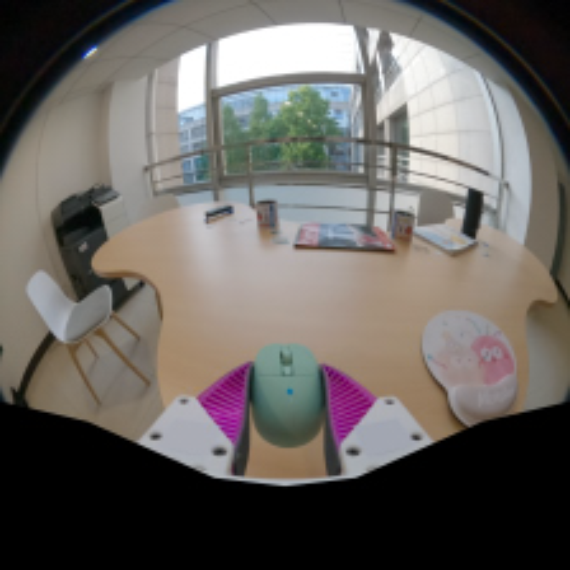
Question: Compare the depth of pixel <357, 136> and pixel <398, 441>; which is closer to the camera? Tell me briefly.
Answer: Should be pixel <398, 441>.

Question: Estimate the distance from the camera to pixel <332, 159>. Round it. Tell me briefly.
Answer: Estimated at 1.75 m.

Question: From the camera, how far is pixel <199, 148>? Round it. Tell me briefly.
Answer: Depth: 1.96 m.

